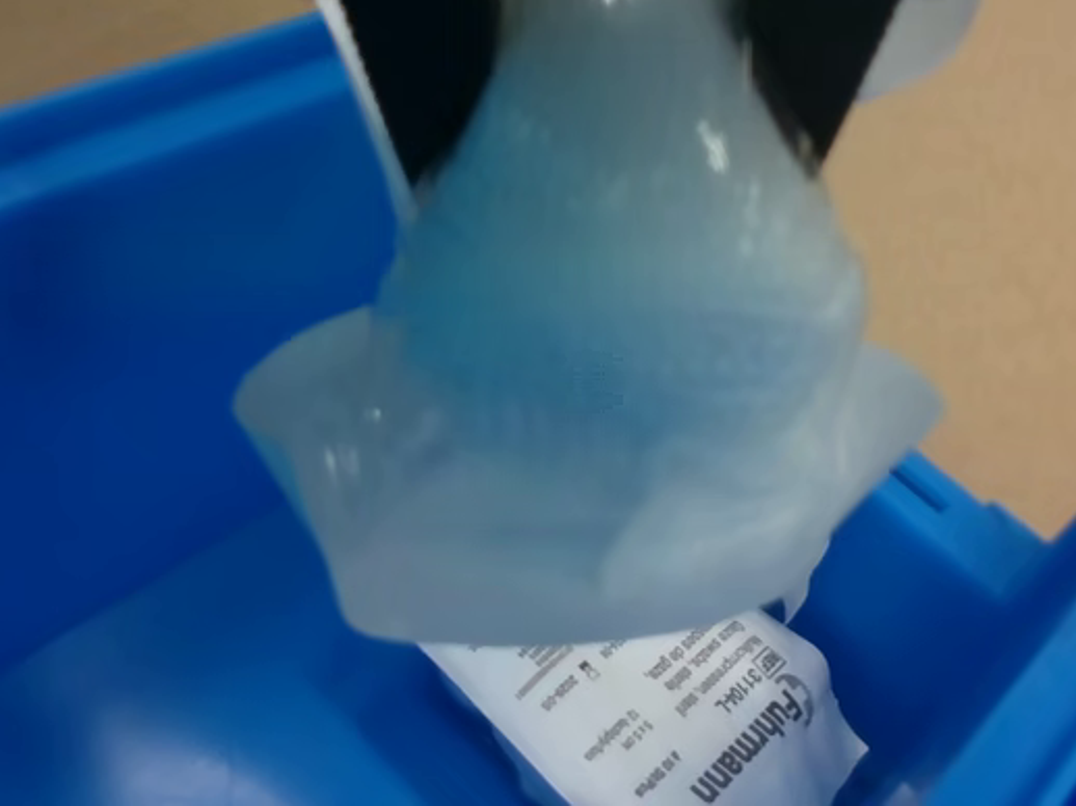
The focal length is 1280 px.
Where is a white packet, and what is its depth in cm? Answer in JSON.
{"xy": [719, 713], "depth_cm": 25.0}
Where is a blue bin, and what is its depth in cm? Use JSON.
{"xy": [121, 630], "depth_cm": 27.6}
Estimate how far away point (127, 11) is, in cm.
38.7
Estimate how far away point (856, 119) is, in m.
0.39
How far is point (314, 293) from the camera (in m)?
0.25
